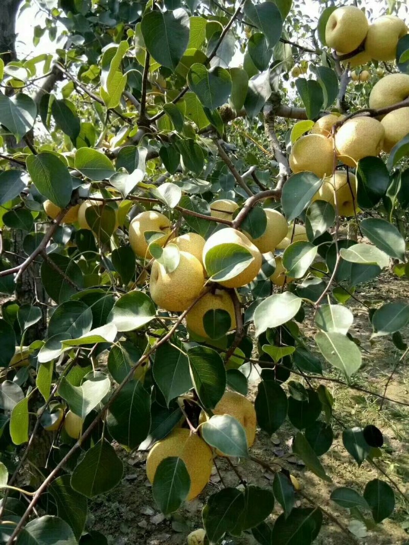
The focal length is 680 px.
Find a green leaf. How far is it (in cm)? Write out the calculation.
Pixel: (130, 415)
Edge pixels: (125, 446), (135, 380)
Size in the image = √((135 − 125)² + (446 − 380)²) = 67 px
Actual size ≈ 7.8 cm
Depth = focal length × actual size ÷ size in the image = 680 × 7.8 ÷ 67 = 79.2 cm
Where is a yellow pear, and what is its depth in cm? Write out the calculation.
Pixel: (187, 454)
Edge pixels: (155, 443), (211, 473)
Size in the image = √((211 − 155)² + (473 − 443)²) = 64 px
Actual size ≈ 7.9 cm
Depth = focal length × actual size ÷ size in the image = 680 × 7.9 ÷ 64 = 83.9 cm
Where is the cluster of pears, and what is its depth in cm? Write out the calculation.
Pixel: (195, 261)
Edge pixels: (150, 275), (287, 236)
Size in the image = √((287 − 150)² + (275 − 236)²) = 142 px
Actual size ≈ 17.6 cm
Depth = focal length × actual size ÷ size in the image = 680 × 17.6 ÷ 142 = 84.3 cm
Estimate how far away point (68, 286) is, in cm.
102.0
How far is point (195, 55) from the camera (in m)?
0.974
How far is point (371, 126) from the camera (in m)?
0.861
